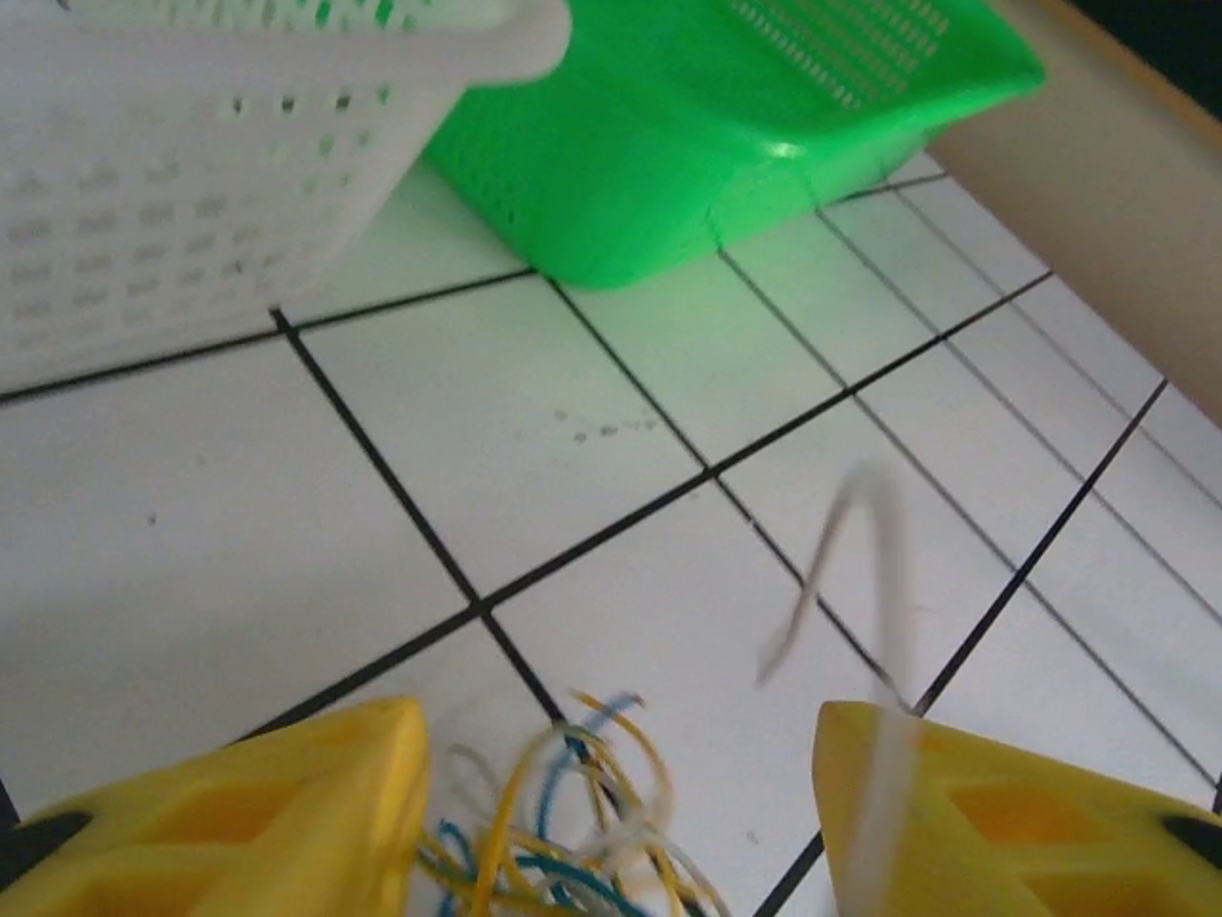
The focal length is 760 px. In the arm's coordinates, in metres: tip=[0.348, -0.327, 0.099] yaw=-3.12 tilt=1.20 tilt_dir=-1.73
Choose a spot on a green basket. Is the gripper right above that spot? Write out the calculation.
Green basket: at (694, 123)
Spot straight below the gripper: (442, 873)
Error right in the picture: about 0.016 m
Error up in the picture: about 0.154 m
Picture right, in the arm's axes = (cos(yaw), sin(yaw)) = (cos(-3.12), sin(-3.12)) = (-1.000, -0.022)
Picture up, in the arm's axes = (-sin(yaw), cos(yaw)) = (0.022, -1.000)
Move = error right * picture right + error up * picture up = 0.016 * (-1.000, -0.022) + 0.154 * (0.022, -1.000) = (-0.013, -0.154) m
New position = tip + move = (0.348, -0.327) + (-0.013, -0.154) = (0.335, -0.481) m
Distance to move = sqrt((-0.013)^2 + (-0.154)^2) = 0.155 m
Lined up (within 0.02 m)? 0.155 >= 0.02, so no
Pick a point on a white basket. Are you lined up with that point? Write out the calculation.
White basket: at (197, 163)
Spot straight below the gripper: (442, 873)
Error right in the picture: about -0.080 m
Error up in the picture: about 0.096 m
Picture right, in the arm's axes = (cos(yaw), sin(yaw)) = (cos(-3.12), sin(-3.12)) = (-1.000, -0.022)
Picture up, in the arm's axes = (-sin(yaw), cos(yaw)) = (0.022, -1.000)
Move = error right * picture right + error up * picture up = -0.080 * (-1.000, -0.022) + 0.096 * (0.022, -1.000) = (0.082, -0.094) m
New position = tip + move = (0.348, -0.327) + (0.082, -0.094) = (0.430, -0.421) m
Distance to move = sqrt(0.082^2 + (-0.094)^2) = 0.125 m
Lined up (within 0.02 m)? 0.125 >= 0.02, so no
